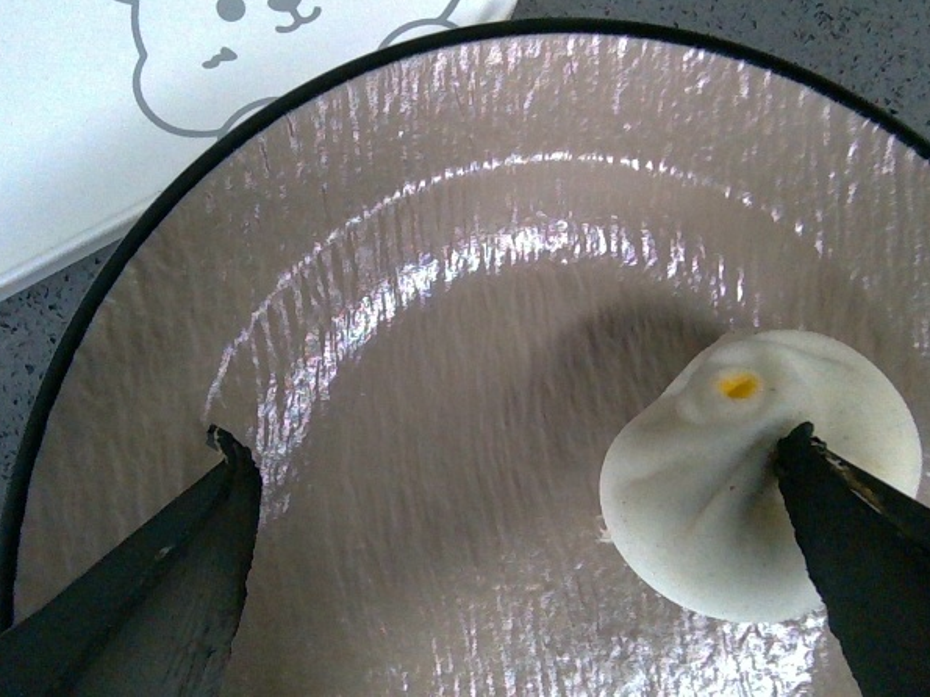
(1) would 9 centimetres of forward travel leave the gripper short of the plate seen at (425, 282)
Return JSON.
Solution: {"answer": false}
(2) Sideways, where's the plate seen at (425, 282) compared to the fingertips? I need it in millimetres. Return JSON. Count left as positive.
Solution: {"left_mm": 15}
